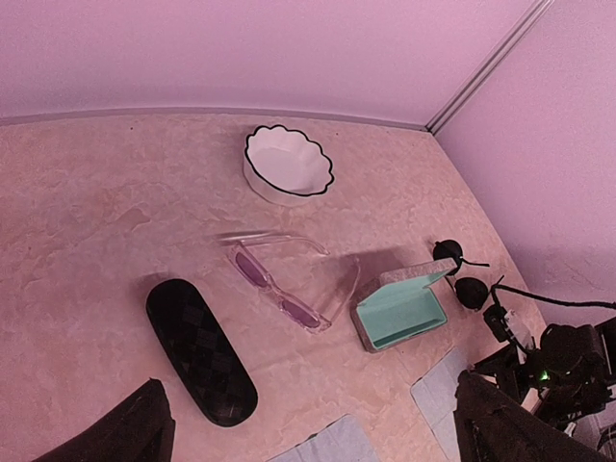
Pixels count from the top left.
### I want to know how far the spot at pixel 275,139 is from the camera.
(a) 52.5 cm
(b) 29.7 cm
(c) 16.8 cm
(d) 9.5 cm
a

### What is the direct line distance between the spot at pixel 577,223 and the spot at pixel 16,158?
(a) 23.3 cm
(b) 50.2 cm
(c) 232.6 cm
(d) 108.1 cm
d

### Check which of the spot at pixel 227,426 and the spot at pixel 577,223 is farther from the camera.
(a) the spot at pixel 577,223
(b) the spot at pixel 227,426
a

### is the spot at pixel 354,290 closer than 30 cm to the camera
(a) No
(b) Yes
a

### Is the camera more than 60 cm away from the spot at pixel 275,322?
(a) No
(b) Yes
a

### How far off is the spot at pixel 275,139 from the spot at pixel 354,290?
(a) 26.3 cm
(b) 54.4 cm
a

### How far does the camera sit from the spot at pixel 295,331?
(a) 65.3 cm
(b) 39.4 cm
b

